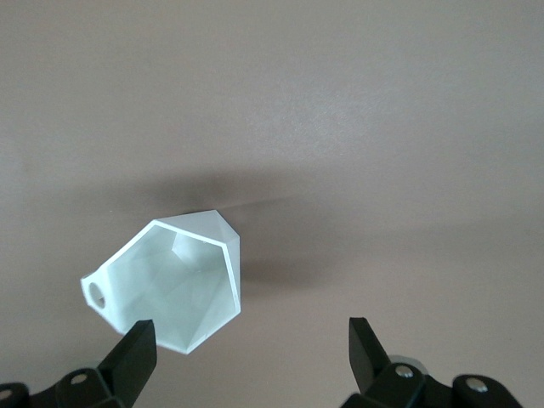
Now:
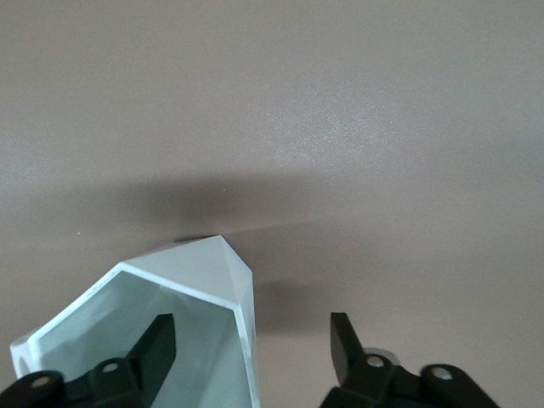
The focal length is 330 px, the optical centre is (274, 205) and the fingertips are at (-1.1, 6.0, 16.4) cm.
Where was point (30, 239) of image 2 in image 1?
[75, 215]
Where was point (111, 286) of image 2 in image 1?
[148, 235]
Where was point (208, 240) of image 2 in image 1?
[207, 213]
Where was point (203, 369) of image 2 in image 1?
[202, 306]
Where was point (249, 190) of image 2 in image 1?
[236, 176]
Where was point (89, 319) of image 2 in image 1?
[132, 259]
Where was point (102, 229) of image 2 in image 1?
[127, 208]
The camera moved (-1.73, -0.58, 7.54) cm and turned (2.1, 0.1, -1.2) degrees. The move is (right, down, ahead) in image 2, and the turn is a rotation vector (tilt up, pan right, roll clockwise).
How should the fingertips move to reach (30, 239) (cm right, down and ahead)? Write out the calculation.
Same point in image 1: (75, 215)
Lens distortion: small
Corrected for the turn = (75, 215) rotated by (-2.1, -0.1, 1.2) degrees = (74, 223)
Shift in x = 74 - 30 = 44 px
Pixels from centre = 74 - 274 = -200 px
Depth = (focal length * move right - pixels from centre * move ahead) / shift = (330 * (-1.73) - (-200) * 7.54) / 44 = (-570.9 - (-1508)) / 44 = 937.1 / 44 = 21.3 cm
Right of the camera: about -16.0 cm
Down from the camera: about 2.2 cm
Offset = (right, down, depth) - fingertips = (-16.0, 2.2, 21.3) - (-1.1, 6.0, 16.4) = (-14.9, -3.8, 4.9) cm
Would closing now pinch that exact spot? no
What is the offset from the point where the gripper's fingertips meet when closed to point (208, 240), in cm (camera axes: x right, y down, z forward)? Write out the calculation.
Same point in image 1: (207, 213)
Lens distortion: small
Corrected for the turn = (207, 213) rotated by (-2.1, -0.1, 1.2) degrees = (206, 224)
Shift in y = 224 - 240 = -16 px
Pixels from centre = 224 - 205 = 19 px
Depth = (focal length * move down - pixels from centre * move ahead) / shift = (330 * (-0.58) - 19 * 7.54) / (-16) = (-191.4 - 143.26) / (-16) = -334.66 / (-16) = 20.9 cm
Right of the camera = (x - centre x) * depth / focal length = (208 - 274) * 20.9 / 330 = -4.2 cm
Down from the camera = (y - centre y) * depth / focal length = (240 - 205) * 20.9 / 330 = 2.2 cm
Offset = (right, down, depth) - fingertips = (-4.2, 2.2, 20.9) - (-1.1, 6.0, 16.4) = (-3.1, -3.8, 4.5) cm
Would closing now pinch that exact spot? no
